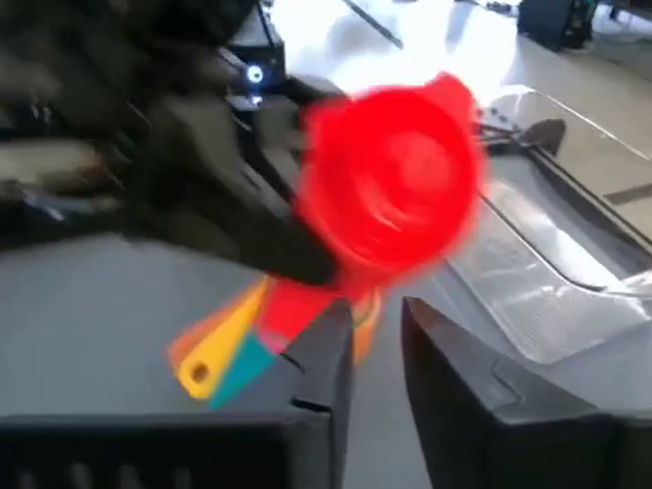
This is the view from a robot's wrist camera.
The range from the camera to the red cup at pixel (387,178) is 15.3 centimetres.
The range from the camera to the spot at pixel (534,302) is 35.9 centimetres.
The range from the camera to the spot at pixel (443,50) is 302.2 centimetres.
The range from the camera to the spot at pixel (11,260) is 39.4 centimetres.
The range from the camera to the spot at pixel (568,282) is 37.1 centimetres.
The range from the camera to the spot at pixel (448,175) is 14.5 centimetres.
